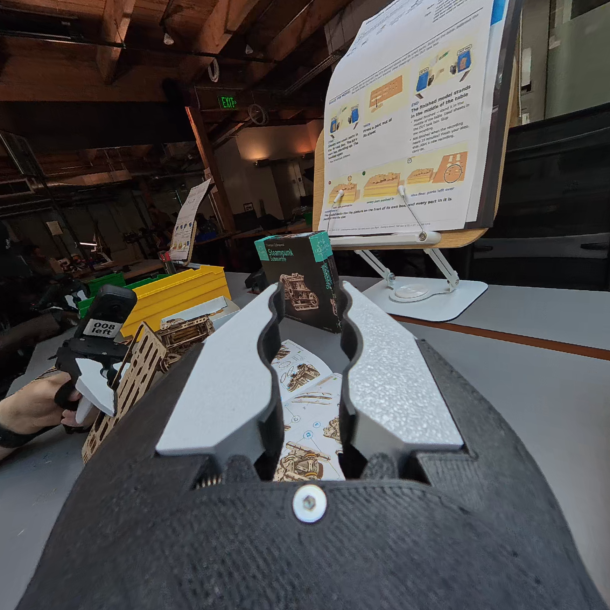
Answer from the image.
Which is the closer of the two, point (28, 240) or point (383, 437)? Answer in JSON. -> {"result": "point (383, 437)"}
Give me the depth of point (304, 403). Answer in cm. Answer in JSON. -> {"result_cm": 33.1}
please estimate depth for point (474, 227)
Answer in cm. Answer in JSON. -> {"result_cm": 33.4}
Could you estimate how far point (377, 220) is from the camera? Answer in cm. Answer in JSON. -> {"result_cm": 44.7}
